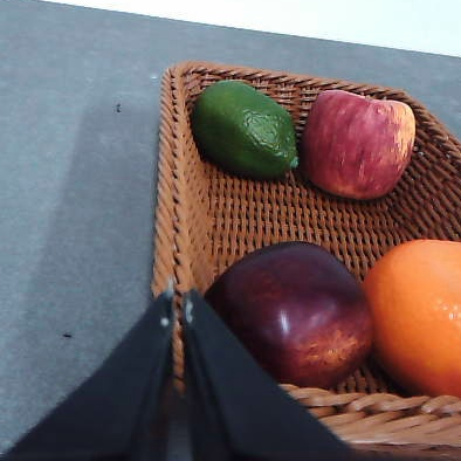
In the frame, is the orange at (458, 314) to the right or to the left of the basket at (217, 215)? right
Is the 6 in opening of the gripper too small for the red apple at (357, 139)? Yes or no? no
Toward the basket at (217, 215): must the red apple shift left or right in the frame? left
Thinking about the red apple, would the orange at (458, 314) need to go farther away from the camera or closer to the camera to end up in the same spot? farther
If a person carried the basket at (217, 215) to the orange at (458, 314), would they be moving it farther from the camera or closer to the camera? closer
